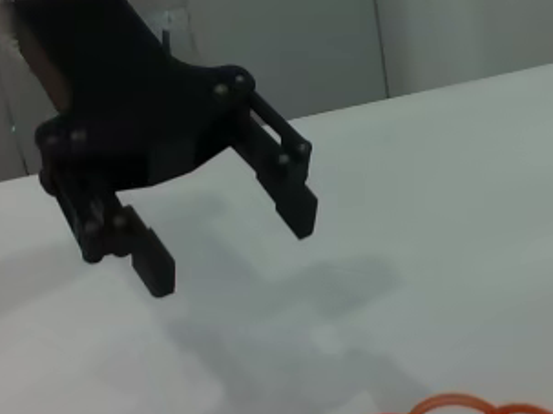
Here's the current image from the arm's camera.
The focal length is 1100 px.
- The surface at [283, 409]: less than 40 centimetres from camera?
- no
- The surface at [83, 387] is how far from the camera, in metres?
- approx. 0.547 metres
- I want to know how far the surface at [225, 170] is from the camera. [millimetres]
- approx. 776 millimetres
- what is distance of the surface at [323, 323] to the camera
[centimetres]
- approx. 57.0 centimetres
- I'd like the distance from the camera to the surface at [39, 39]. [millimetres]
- approx. 443 millimetres
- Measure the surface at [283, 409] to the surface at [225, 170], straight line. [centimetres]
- approx. 29.7 centimetres
